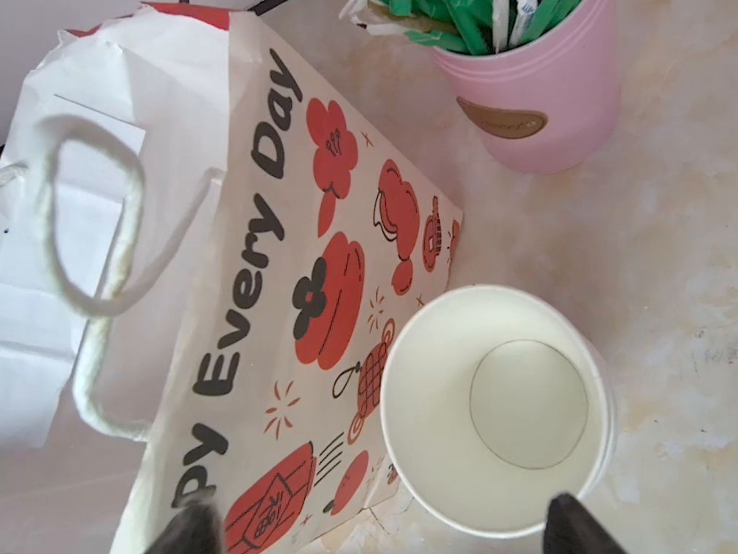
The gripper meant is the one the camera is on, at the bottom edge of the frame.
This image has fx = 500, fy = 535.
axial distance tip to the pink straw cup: 21.3 centimeters.
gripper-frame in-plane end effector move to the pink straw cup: Right 9.1 centimeters, up 3.3 centimeters.
